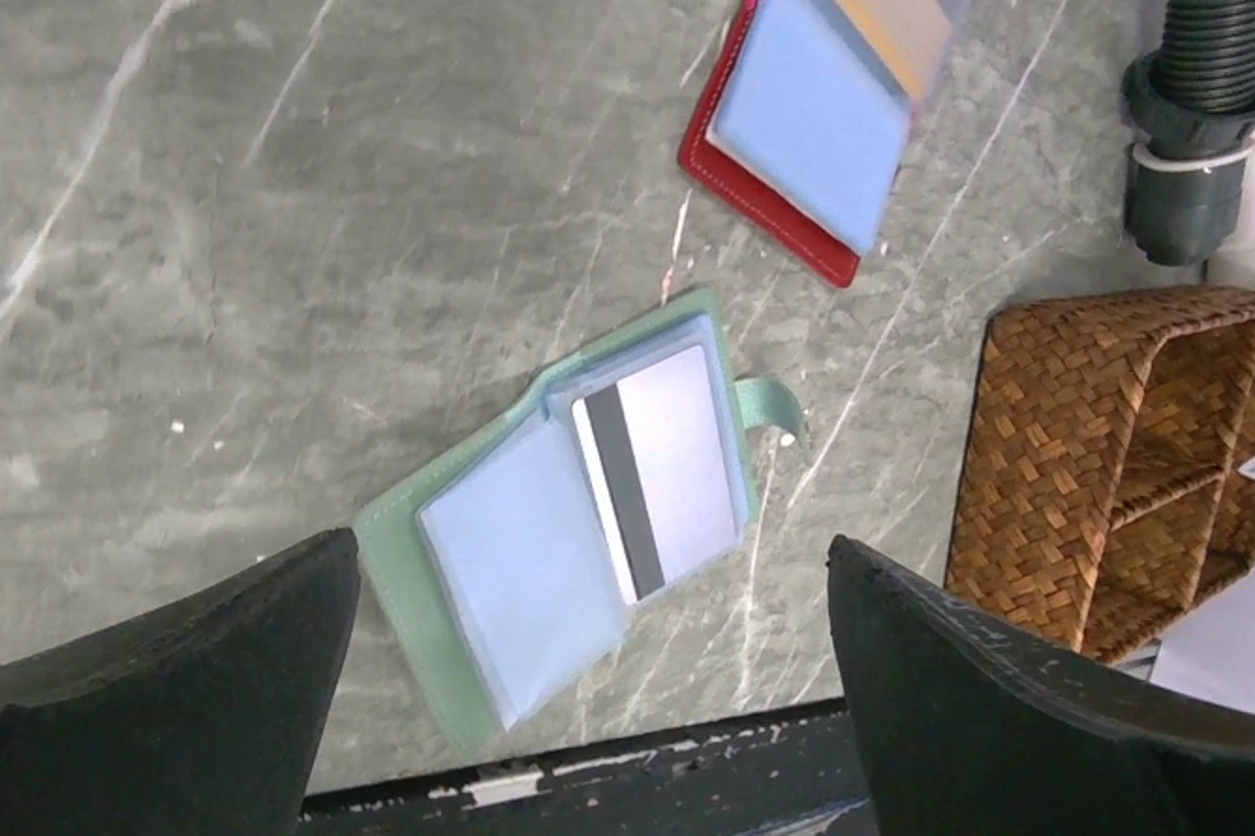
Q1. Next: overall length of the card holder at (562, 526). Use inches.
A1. 6.4 inches

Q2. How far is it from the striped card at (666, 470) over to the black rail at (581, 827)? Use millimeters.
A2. 162 millimeters

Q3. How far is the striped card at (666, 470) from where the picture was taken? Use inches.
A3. 11.5 inches

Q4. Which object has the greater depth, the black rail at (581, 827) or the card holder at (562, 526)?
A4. the black rail

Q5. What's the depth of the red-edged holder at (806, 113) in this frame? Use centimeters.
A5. 29.3 centimeters

